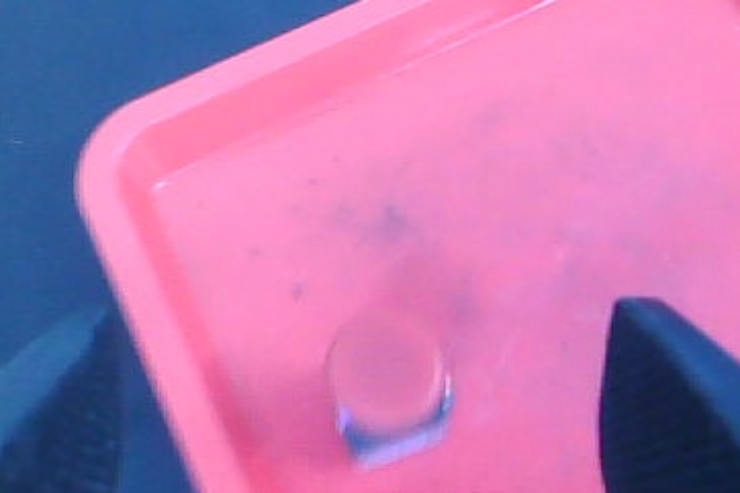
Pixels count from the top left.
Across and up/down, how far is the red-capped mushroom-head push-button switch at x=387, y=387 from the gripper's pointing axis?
Aligning the claw with the red-capped mushroom-head push-button switch at x=387, y=387 in the gripper frame takes 0.8 centimeters to the right and 12.5 centimeters down.
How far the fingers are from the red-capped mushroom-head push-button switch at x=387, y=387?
The red-capped mushroom-head push-button switch at x=387, y=387 sits 20.7 centimeters from the gripper's fingertips.
